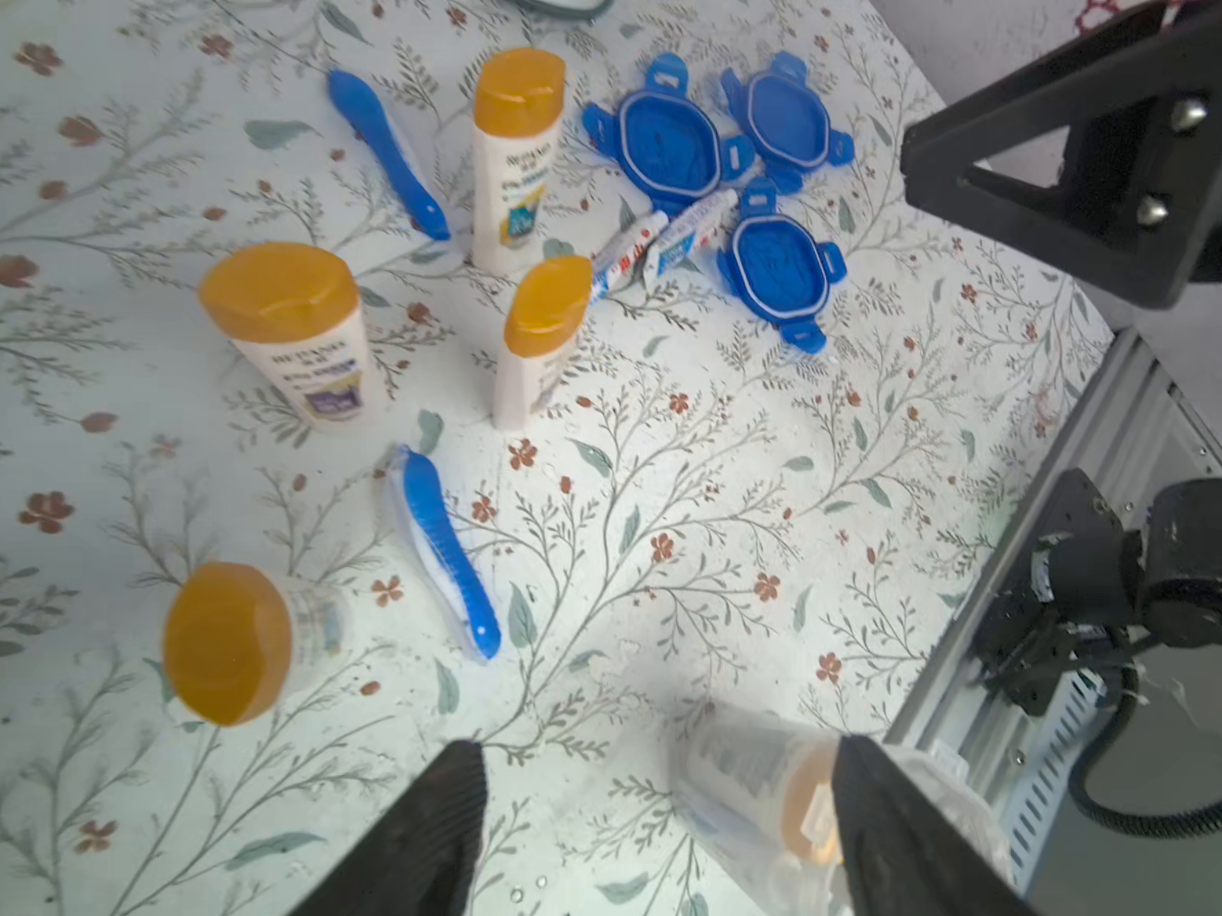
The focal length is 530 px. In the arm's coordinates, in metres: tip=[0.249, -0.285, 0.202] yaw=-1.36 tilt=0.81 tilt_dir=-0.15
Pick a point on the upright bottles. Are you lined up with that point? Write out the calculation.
Upright bottles: at (292, 327)
Spot straight below the gripper: (544, 673)
Offset right in the picture: about -0.102 m
Offset up in the picture: about 0.113 m
Picture right, in the arm's axes = (cos(yaw), sin(yaw)) = (cos(-1.36), sin(-1.36)) = (0.209, -0.978)
Picture up, in the arm's axes = (-sin(yaw), cos(yaw)) = (0.978, 0.209)
Move = offset right * picture right + offset up * picture up = -0.102 * (0.209, -0.978) + 0.113 * (0.978, 0.209) = (0.089, 0.123) m
New position = tip + move = (0.249, -0.285) + (0.089, 0.123) = (0.338, -0.162) m
Distance to move = sqrt(0.089^2 + 0.123^2) = 0.152 m
Lined up (within 0.02 m)? 0.152 >= 0.02, so no
